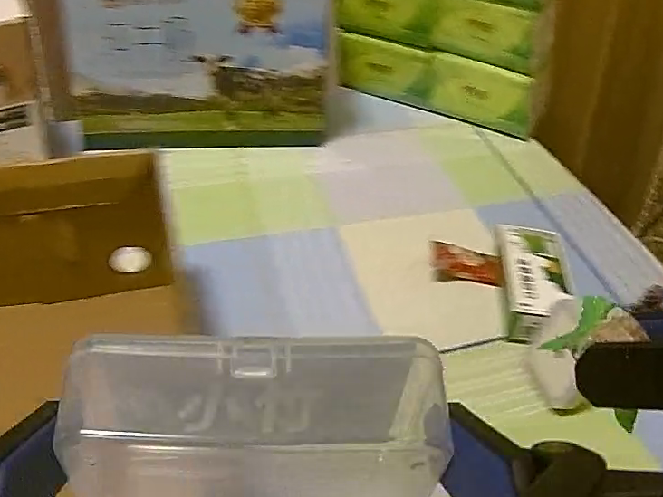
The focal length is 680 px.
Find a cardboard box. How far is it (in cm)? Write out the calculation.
Position in the image: (194, 43)
Endpoints: (67, 46), (327, 44)
Size in the image = √((327 − 67)² + (46 − 44)²) = 260 px
Actual size ≈ 27.3 cm
Distance = focal length × actual size / size in the image = 680 × 27.3 / 260 = 71.4 cm
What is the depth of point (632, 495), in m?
0.080
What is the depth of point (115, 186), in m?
0.487
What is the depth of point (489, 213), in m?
0.643
